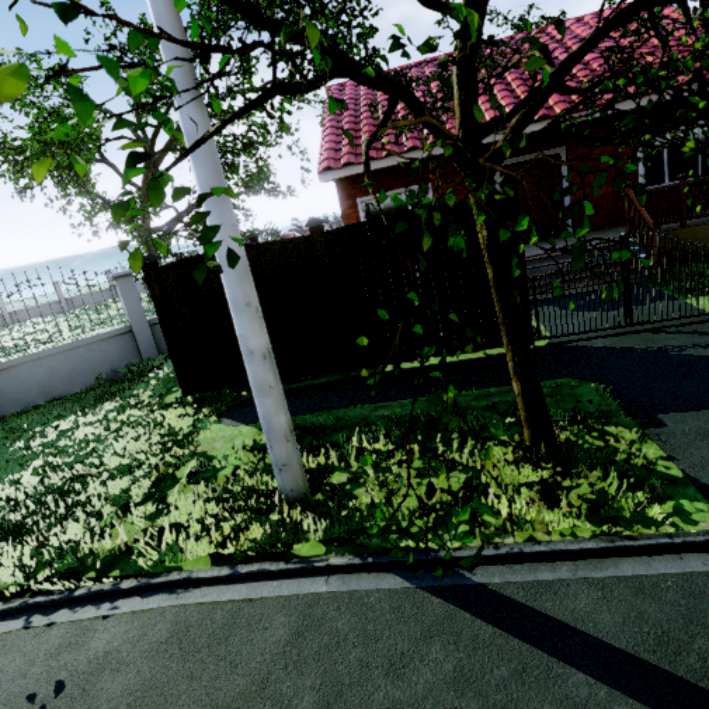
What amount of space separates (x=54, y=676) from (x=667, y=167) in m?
14.3

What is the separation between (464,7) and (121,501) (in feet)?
19.1

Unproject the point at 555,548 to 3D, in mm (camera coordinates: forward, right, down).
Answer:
(3530, 1514, 1456)

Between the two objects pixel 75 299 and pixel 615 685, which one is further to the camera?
pixel 75 299

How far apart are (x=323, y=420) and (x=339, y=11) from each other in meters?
4.67

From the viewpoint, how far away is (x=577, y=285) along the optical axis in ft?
30.8

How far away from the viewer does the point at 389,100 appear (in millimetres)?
2459

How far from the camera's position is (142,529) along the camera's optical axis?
4887mm

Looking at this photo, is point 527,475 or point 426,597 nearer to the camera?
point 426,597

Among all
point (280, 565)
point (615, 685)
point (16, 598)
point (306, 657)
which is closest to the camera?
point (615, 685)

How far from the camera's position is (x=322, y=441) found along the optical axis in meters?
5.79

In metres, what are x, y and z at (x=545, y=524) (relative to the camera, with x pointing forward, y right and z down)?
(3.76, 1.54, 1.36)

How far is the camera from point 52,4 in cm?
70

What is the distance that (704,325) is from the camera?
6.72m

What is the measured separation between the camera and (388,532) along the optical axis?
4101mm

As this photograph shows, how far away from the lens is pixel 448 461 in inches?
191

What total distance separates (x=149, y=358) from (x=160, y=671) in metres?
9.35

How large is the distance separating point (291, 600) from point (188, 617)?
0.84 meters

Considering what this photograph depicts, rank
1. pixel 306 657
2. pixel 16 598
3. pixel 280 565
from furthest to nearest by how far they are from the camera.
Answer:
pixel 16 598, pixel 280 565, pixel 306 657

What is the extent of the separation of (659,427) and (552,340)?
2.88 meters

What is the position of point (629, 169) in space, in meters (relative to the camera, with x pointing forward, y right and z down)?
(1.25, 0.77, -0.52)

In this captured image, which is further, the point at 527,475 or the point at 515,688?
the point at 527,475

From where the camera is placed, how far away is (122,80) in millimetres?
892
